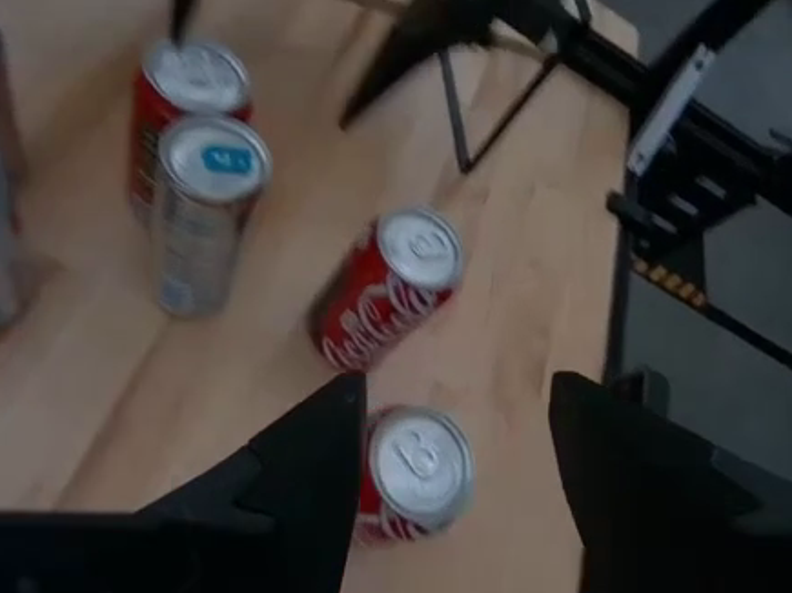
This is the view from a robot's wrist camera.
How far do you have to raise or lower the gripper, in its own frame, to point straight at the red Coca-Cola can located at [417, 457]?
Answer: down 4.3 inches
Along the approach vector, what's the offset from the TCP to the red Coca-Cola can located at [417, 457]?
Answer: about 5.4 inches
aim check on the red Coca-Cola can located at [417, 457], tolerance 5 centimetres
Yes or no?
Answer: no
